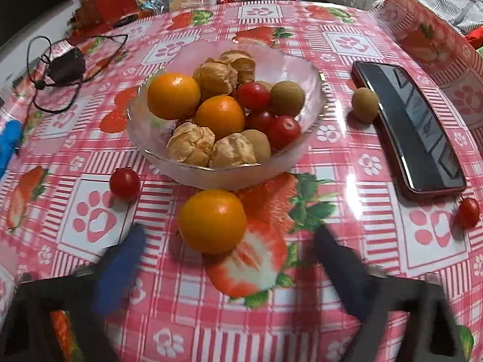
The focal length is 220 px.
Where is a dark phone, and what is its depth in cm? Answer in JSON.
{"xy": [421, 154], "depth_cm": 12.2}
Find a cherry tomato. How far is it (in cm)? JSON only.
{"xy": [124, 182], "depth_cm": 13.6}
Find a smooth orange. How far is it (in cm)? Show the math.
Location: (211, 219)
Edges: (178, 221), (246, 221)
Apparent span = 246 - 178 = 68 px
True span ≈ 3.4 cm
Distance = focal length × true span / apparent span = 220 × 3.4 / 68 = 11.0 cm
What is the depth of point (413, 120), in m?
0.140
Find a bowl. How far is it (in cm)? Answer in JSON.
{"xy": [149, 131], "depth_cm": 13.3}
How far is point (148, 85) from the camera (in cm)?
14.8
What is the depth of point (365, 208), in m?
0.119
